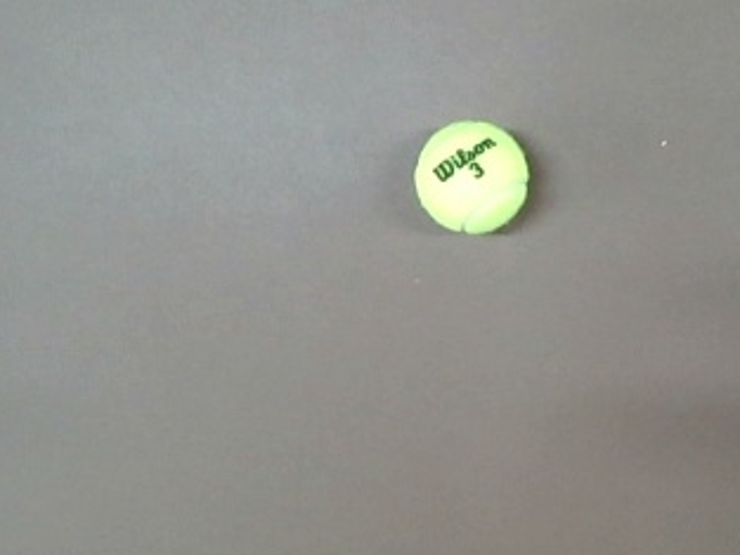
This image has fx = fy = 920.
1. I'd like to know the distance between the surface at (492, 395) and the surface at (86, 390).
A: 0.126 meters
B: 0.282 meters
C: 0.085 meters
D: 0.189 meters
B
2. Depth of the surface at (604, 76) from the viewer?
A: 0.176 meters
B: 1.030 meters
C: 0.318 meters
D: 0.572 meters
D
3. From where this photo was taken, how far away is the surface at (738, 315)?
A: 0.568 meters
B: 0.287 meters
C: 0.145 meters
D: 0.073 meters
A
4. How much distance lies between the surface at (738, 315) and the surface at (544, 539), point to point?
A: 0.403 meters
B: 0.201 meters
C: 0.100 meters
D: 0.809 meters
B
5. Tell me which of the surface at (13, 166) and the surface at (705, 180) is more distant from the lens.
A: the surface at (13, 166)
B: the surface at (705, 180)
A
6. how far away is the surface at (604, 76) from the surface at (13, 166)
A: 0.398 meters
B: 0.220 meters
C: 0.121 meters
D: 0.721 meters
A
